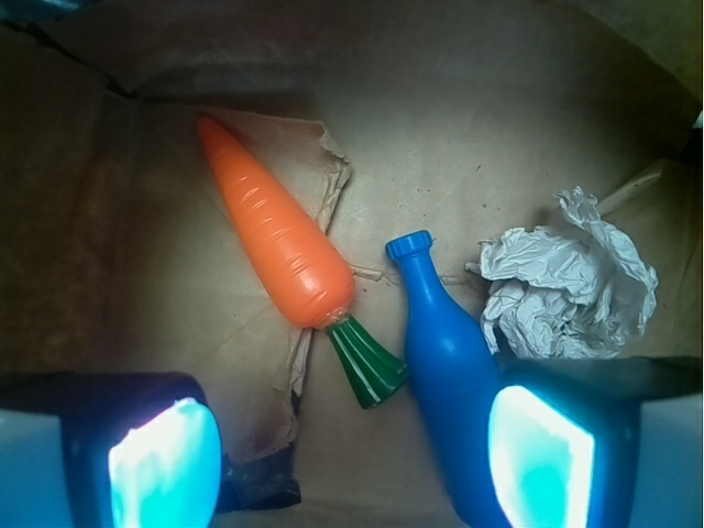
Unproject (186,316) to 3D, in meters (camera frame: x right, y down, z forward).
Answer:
(-0.062, 0.020, 0.151)

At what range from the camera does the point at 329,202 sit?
0.14 meters

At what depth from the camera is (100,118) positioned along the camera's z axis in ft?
0.43

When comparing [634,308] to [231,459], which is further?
[231,459]

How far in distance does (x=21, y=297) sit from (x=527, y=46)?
0.20m

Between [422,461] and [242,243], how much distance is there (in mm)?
113

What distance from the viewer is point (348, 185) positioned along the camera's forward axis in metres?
0.15

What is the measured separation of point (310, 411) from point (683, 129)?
0.616ft

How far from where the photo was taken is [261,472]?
143 millimetres

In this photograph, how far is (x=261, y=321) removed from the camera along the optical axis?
0.15 m

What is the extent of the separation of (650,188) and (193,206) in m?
0.19

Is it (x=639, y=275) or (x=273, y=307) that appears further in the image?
(x=273, y=307)

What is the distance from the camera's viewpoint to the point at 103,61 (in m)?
0.12

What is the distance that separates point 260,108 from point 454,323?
0.11m

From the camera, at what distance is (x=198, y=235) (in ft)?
0.49

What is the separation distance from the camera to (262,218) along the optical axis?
0.418 ft

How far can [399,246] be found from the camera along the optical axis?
0.13 m

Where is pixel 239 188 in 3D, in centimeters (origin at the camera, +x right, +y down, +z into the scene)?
(-3.5, -3.0, 13.2)

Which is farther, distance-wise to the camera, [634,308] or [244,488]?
[244,488]

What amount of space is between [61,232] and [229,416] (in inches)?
3.84

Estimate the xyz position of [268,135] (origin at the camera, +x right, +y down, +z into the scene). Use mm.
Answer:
(-26, -52, 141)
